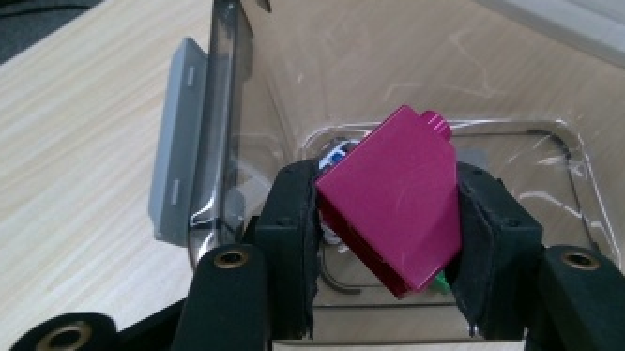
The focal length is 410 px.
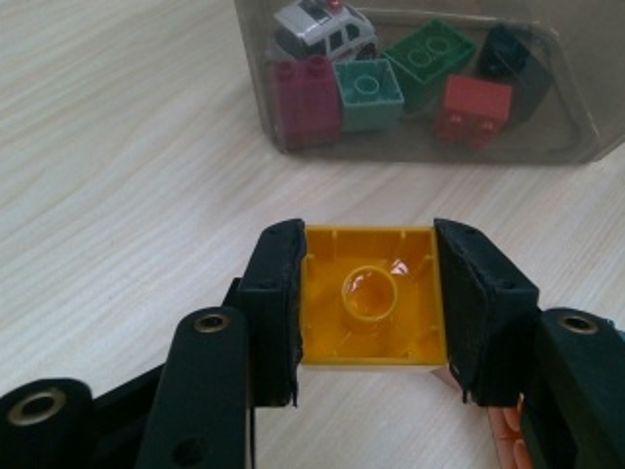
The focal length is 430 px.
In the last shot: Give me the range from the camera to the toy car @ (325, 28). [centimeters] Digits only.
15.1
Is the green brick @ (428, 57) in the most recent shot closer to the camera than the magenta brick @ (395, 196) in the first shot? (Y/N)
N
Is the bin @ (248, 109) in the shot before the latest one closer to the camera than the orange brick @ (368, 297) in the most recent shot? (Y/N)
N
